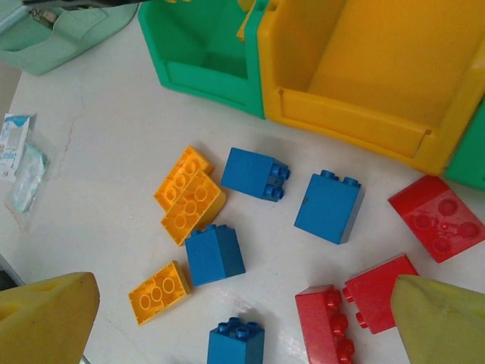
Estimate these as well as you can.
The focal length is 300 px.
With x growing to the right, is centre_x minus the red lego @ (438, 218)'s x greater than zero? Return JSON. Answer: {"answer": "no"}
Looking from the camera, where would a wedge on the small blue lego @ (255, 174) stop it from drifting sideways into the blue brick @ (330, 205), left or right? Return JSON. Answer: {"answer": "right"}
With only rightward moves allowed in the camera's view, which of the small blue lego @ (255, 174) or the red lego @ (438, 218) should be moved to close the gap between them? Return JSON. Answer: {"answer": "the small blue lego"}
